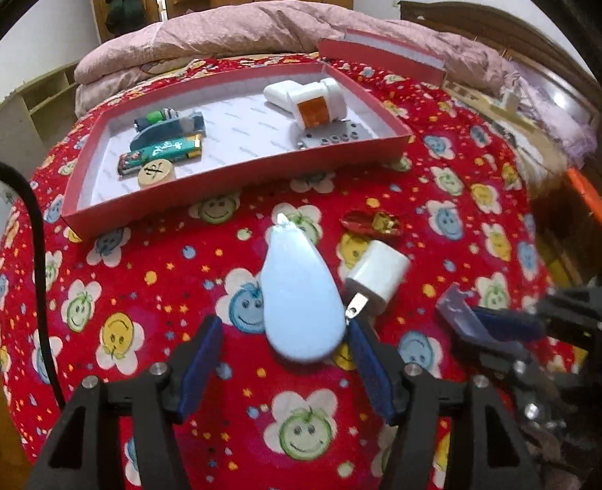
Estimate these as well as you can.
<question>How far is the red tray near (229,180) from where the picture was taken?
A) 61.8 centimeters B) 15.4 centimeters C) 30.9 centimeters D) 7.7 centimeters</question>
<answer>B)</answer>
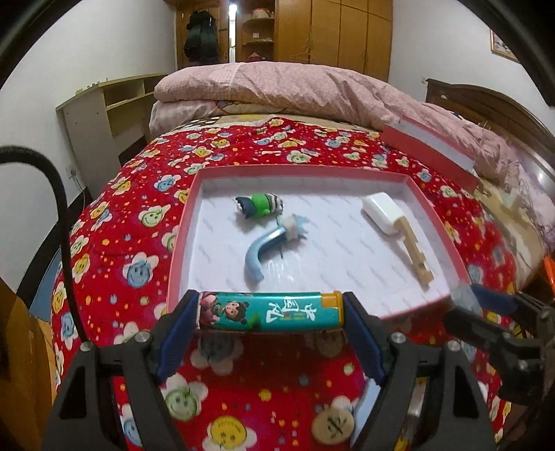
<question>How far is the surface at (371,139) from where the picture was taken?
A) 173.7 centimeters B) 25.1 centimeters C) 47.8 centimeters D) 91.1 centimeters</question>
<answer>C)</answer>
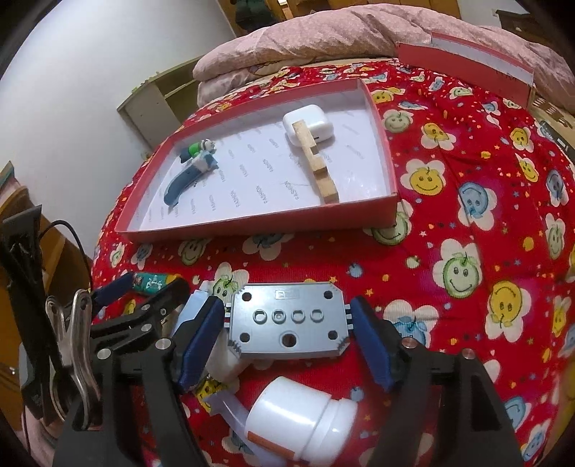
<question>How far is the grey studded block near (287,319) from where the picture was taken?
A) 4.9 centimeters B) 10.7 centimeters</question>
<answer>B)</answer>
